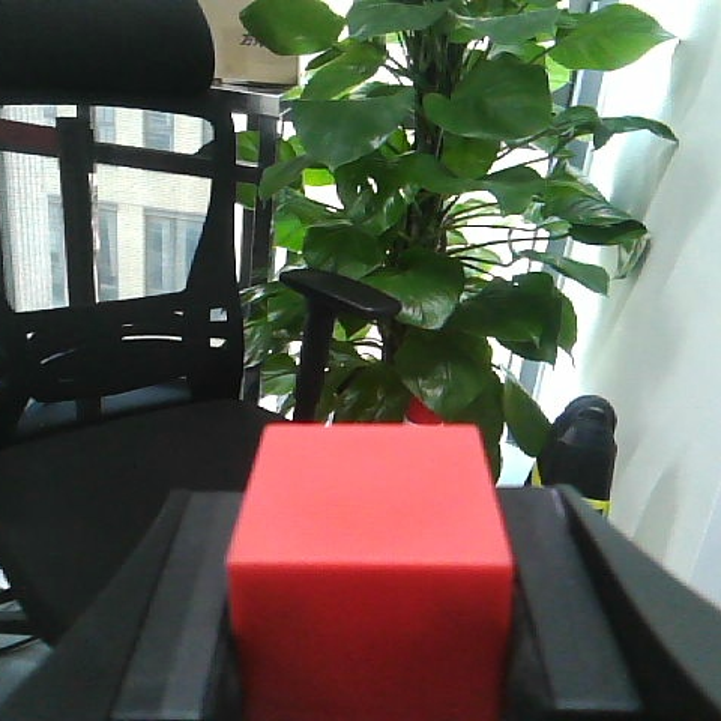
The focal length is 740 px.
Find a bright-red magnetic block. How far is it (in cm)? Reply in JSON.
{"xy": [370, 556], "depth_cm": 7.7}
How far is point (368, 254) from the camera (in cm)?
121.9
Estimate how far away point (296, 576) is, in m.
0.08
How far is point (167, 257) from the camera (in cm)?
126.4
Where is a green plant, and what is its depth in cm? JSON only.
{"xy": [437, 138], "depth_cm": 129.0}
